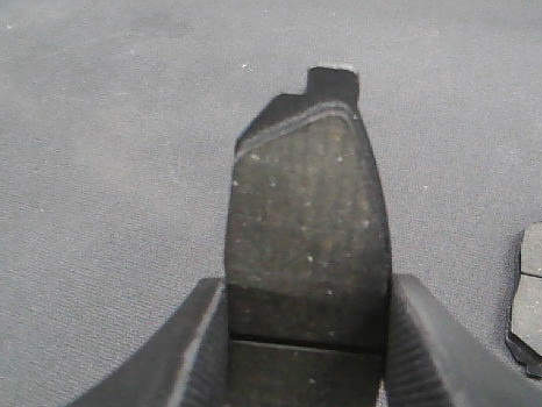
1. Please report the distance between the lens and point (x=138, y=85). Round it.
0.54 metres
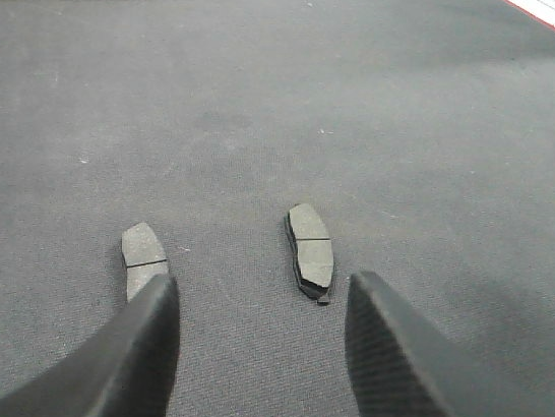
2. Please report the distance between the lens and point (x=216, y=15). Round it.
0.82 metres
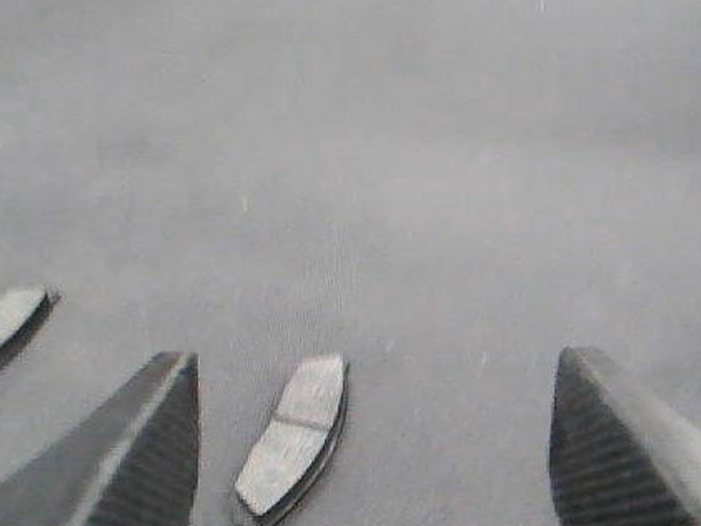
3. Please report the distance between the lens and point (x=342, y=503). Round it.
0.41 metres
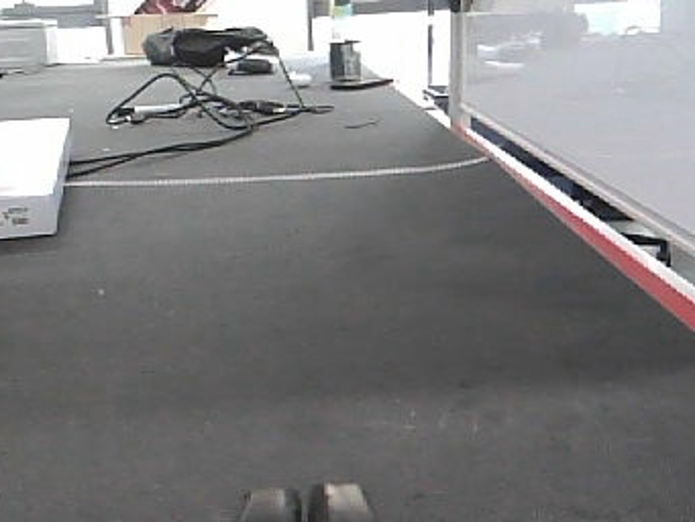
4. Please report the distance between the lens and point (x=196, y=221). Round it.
1.12 metres
